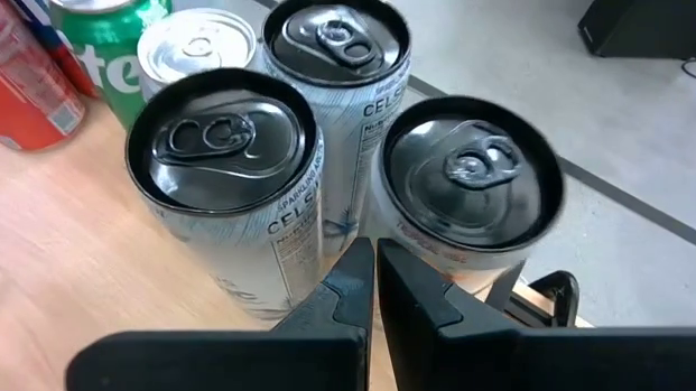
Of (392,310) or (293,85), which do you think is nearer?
(392,310)

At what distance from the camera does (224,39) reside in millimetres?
173

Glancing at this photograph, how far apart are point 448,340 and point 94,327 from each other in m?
0.244

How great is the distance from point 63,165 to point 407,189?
0.922 ft

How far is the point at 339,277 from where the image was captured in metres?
0.078

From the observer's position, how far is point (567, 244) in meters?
1.344

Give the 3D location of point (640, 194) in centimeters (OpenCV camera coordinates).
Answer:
(119.1, -0.4, 146.7)

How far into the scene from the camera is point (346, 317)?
6.2cm

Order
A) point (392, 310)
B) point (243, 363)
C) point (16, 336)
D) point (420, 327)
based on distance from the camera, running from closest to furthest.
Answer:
point (243, 363)
point (420, 327)
point (392, 310)
point (16, 336)

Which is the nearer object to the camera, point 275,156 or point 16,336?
point 275,156

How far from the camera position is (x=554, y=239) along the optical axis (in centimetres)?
135.1

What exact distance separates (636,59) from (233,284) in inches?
95.48

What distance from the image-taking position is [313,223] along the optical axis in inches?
4.88

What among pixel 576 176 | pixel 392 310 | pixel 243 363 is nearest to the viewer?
pixel 243 363

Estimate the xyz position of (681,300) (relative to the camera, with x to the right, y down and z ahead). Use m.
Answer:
(1.164, 0.368, 1.260)

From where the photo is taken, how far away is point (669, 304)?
1.251m

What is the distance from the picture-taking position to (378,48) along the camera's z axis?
0.426 feet

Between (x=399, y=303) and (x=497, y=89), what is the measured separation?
1.849 metres

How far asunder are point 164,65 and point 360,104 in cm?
10.0

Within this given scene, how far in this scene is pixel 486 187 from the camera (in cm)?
11.1

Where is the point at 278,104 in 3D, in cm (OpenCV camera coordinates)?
(-2.2, -2.8, 11.3)

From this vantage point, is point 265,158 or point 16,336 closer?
point 265,158
